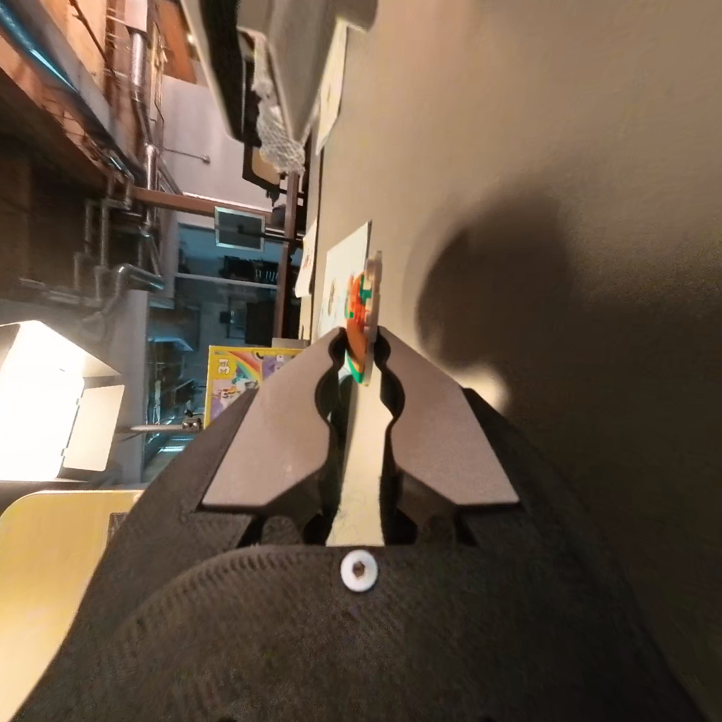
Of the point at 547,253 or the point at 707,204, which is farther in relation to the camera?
the point at 547,253

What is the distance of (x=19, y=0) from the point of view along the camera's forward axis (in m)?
2.217

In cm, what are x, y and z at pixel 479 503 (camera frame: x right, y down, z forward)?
(2.5, 3.0, 6.4)

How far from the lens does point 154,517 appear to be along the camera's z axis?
0.061 meters

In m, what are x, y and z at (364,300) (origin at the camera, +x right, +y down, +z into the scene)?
(0.001, -0.025, 0.125)

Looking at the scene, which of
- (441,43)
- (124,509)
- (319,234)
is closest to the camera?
(441,43)

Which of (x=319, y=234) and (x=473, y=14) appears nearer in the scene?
(x=473, y=14)

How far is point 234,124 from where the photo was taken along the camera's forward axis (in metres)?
0.127

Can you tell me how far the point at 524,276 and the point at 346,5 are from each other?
0.388 ft

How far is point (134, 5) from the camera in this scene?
169.50 inches

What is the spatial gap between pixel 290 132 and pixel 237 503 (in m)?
0.126

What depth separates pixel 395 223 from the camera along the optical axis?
0.660 feet

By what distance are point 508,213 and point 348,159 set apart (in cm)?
28.5

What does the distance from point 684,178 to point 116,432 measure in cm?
87.3

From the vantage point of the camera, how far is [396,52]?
0.216 m

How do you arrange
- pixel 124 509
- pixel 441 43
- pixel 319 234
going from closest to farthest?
pixel 441 43 → pixel 124 509 → pixel 319 234

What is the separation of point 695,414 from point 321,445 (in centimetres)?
7.7

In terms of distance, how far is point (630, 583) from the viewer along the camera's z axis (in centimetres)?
6.6

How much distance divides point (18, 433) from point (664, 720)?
67.4cm

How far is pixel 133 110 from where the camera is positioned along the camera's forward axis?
467.2 centimetres

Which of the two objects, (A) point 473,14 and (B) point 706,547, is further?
(A) point 473,14

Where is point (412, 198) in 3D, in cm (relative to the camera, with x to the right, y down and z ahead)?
(3.0, -9.5, 17.9)

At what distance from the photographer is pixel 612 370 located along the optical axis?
2.85 inches
